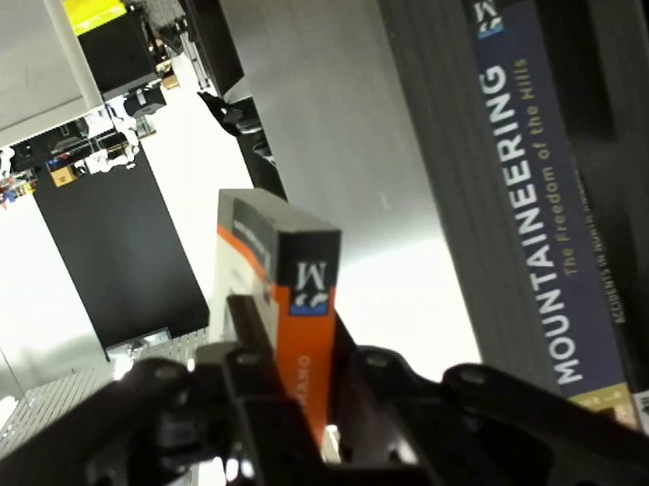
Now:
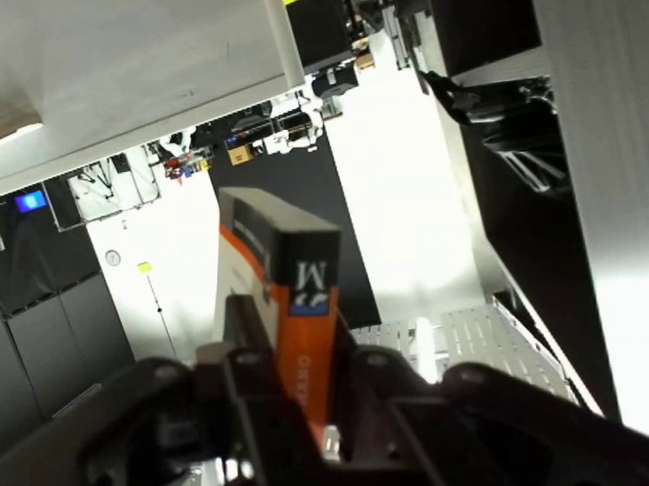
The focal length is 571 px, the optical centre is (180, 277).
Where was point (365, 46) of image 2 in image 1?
[168, 68]
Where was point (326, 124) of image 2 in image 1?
[142, 142]
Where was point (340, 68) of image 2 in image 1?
[148, 88]
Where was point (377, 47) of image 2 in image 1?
[180, 69]
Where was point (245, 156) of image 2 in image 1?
[68, 177]
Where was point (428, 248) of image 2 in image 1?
hidden
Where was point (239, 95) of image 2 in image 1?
[42, 117]
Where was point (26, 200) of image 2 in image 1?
out of view
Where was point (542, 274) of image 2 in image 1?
hidden
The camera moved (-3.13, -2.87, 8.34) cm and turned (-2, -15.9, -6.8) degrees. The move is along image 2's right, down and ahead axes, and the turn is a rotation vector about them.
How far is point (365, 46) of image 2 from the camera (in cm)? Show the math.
In image 1: (168, 68)
Lens distortion: small
Without the rotation = (168, 68) rotated by (2, 15.9, 6.8) degrees = (358, 46)
Parallax in x = 358 − 365 = -7 px, too small to triangulate
Depth ≈ 590.0 cm
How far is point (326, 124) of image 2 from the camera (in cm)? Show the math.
In image 1: (142, 142)
Lens distortion: small
Without the rotation = (142, 142) rotated by (2, 15.9, 6.8) degrees = (321, 123)
Parallax in x = 321 − 326 = -5 px, too small to triangulate
Depth ≈ 614.0 cm
